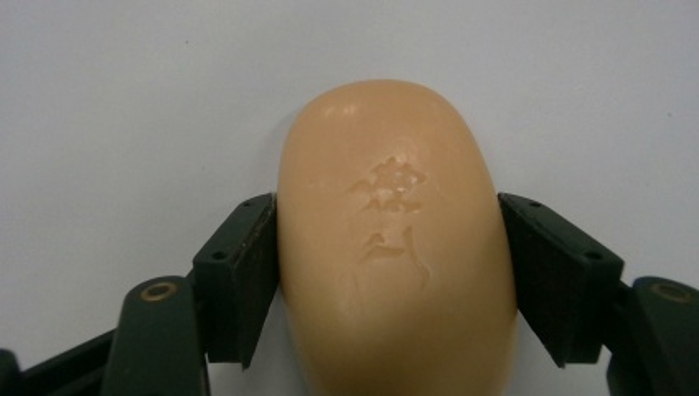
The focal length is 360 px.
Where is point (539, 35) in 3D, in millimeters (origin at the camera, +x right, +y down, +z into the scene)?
(71, -61, 133)

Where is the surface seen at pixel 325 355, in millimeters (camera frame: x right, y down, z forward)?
(-5, 32, 72)

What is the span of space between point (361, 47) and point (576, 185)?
8.7cm

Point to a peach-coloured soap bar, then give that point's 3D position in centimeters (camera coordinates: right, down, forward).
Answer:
(391, 240), at (0.9, 0.9, 7.5)

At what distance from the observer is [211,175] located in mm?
116

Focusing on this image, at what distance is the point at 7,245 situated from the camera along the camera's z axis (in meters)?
0.11

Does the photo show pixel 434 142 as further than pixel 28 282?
No

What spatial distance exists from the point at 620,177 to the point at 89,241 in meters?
0.17

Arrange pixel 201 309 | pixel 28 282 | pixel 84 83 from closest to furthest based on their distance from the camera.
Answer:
pixel 201 309, pixel 28 282, pixel 84 83

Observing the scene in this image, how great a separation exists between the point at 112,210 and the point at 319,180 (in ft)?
0.24

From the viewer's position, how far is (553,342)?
73 millimetres

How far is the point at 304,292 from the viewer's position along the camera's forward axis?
76 millimetres

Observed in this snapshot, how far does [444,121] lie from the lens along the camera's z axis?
8.8cm

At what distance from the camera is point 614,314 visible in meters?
0.06

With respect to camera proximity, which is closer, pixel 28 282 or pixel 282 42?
pixel 28 282

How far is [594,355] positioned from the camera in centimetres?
6.9

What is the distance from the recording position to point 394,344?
6.9cm

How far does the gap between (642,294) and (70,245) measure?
0.14 meters
